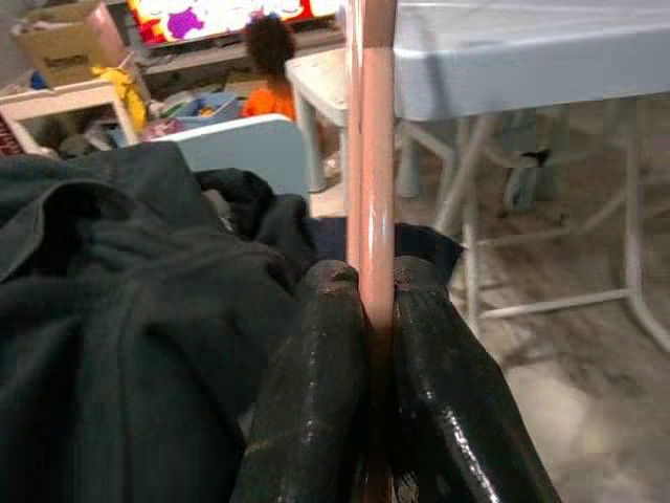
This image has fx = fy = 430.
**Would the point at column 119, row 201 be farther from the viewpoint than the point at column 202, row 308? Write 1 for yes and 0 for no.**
1

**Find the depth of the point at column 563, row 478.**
The point at column 563, row 478 sits about 76.9 cm away.

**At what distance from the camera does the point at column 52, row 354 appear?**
17.3 cm, roughly.

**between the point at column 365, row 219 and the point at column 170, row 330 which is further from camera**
the point at column 170, row 330

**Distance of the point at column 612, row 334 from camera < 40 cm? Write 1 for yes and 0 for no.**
0

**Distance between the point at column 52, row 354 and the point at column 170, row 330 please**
About 5.0 cm.

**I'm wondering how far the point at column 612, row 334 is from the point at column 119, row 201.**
Straight line: 101.8 cm.

